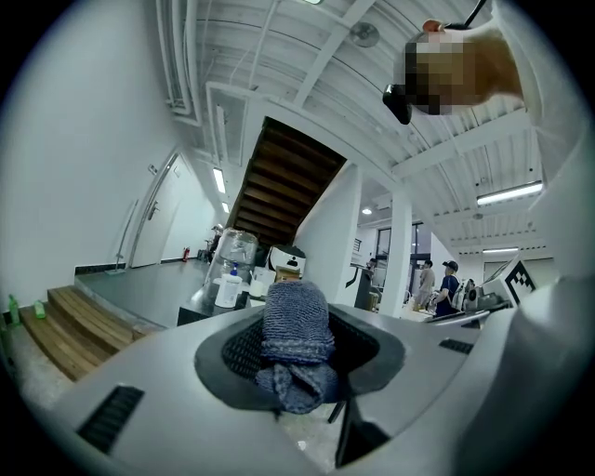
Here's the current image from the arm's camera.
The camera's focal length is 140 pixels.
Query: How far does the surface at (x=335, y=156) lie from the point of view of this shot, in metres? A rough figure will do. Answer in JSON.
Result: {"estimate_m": 1.9}
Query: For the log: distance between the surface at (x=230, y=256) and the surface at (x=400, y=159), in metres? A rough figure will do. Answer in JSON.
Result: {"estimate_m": 2.8}
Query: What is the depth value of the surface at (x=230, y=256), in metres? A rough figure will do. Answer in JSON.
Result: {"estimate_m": 1.8}
